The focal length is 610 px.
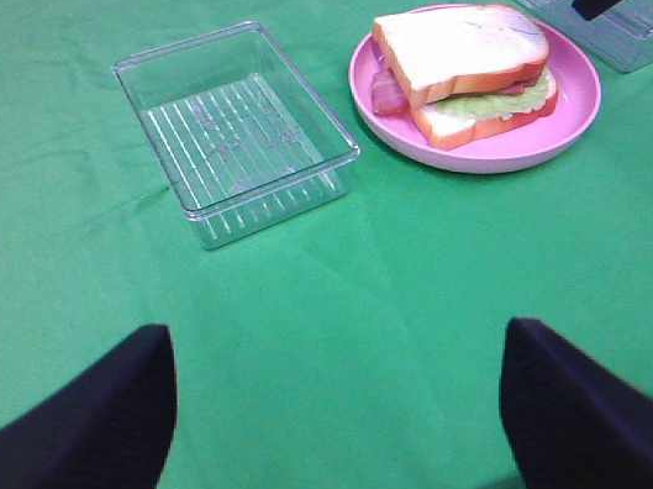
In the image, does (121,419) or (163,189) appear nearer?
(121,419)

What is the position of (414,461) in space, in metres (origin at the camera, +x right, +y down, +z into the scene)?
(0.050, 0.122, 0.354)

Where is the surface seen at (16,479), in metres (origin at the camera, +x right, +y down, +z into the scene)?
(-0.034, 0.026, 0.071)

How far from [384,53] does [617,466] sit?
1.552ft

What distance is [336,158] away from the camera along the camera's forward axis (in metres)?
0.43

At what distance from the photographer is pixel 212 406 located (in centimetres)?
37.5

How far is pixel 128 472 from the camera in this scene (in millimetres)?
99

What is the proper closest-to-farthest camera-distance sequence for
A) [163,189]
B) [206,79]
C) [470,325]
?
[470,325], [163,189], [206,79]

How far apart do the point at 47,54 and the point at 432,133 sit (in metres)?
0.38

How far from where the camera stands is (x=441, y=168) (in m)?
0.47

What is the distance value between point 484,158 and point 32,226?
0.34m

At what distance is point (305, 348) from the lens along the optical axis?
15.56 inches

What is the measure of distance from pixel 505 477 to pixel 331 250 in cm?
18.2

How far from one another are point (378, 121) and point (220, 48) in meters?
0.17

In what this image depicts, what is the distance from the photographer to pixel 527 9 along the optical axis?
624mm

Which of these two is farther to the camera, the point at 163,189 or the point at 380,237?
the point at 163,189

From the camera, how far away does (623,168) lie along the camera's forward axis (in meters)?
0.49

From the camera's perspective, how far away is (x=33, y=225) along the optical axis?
1.509ft

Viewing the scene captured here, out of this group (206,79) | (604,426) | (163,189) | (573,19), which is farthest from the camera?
(573,19)

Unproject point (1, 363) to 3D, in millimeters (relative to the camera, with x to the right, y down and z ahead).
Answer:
(-203, 74, 394)

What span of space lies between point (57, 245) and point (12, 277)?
1.40 inches

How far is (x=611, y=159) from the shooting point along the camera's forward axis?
491mm

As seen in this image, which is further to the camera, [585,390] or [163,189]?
[163,189]
